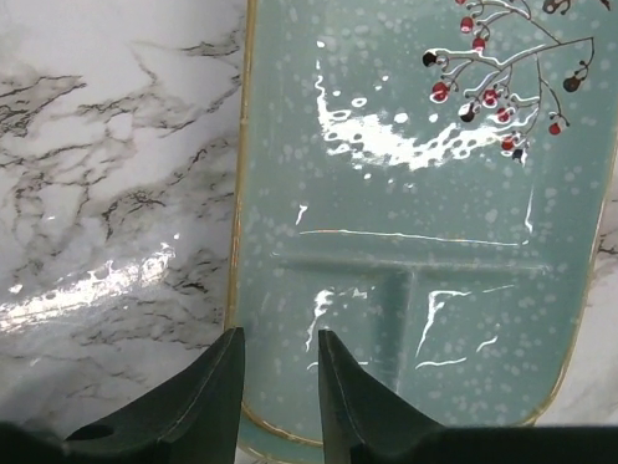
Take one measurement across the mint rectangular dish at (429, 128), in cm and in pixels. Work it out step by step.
Actual span ≈ 13.5 cm
Edges: (238, 204), (596, 230)
Apparent span = √((596 - 238)² + (230 - 204)²) = 359 px
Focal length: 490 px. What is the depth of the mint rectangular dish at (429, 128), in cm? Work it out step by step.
Depth = focal length · actual span / apparent span = 490 · 13.5 / 359 = 18.4 cm
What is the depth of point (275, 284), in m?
0.176
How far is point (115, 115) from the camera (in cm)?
18.7
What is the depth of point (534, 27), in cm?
17.7
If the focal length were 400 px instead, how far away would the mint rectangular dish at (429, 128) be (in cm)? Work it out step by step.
Depth = focal length · actual span / apparent span = 400 · 13.5 / 359 = 15.0 cm
